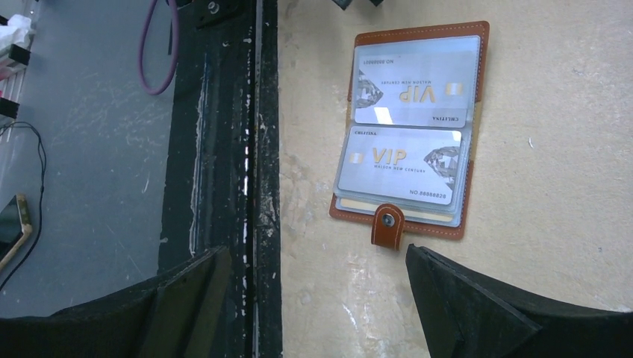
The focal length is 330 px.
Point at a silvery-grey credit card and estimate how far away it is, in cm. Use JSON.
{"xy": [401, 160], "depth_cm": 24.4}
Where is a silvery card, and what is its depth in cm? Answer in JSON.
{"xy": [414, 83], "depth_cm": 24.8}
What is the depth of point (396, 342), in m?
0.230
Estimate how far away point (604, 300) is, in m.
0.186
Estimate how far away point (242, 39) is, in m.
0.367
